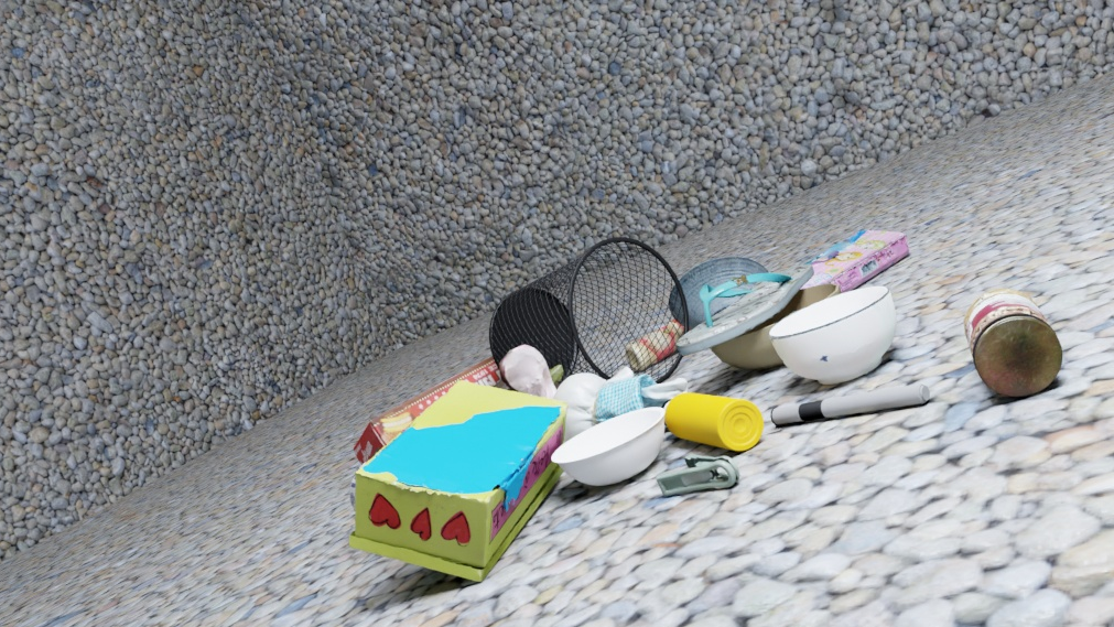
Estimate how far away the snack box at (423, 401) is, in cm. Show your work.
Endpoints: (354, 449), (496, 365)
True span ≈ 23.0 cm
Span in pixels = √((496 - 354)² + (449 - 365)²) = 165 px
Focal length ≈ 1010 px
Distance from the camera = focal length × true span / span in pixels = 1010 × 23.0 / 165 = 140.8 cm
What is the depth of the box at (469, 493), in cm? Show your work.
Endpoints: (361, 464), (535, 511)
True span ≈ 15.8 cm
Span in pixels = √((535 - 361)² + (511 - 464)²) = 180 px
Distance from the camera = focal length × true span / span in pixels = 1010 × 15.8 / 180 = 88.7 cm
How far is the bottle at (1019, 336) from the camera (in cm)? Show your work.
Endpoints: (1011, 289), (1011, 397)
True span ≈ 7.8 cm
Span in pixels = 397 - 289 = 108 px
Distance from the camera = focal length × true span / span in pixels = 1010 × 7.8 / 108 = 72.9 cm
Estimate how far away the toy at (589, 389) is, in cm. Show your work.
Endpoints: (507, 353), (686, 391)
True span ≈ 18.6 cm
Span in pixels = √((686 - 507)² + (391 - 353)²) = 183 px
Distance from the camera = focal length × true span / span in pixels = 1010 × 18.6 / 183 = 102.7 cm
